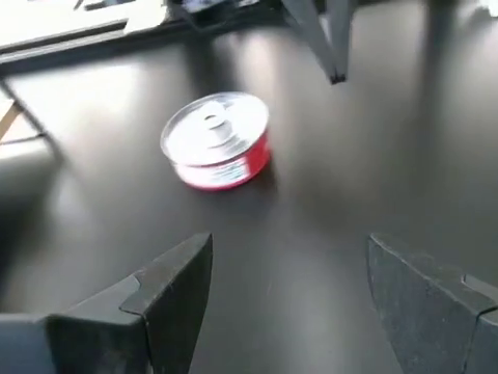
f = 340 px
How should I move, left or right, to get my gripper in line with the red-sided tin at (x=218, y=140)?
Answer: left
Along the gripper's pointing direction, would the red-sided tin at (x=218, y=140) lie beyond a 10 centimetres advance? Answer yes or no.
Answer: Yes
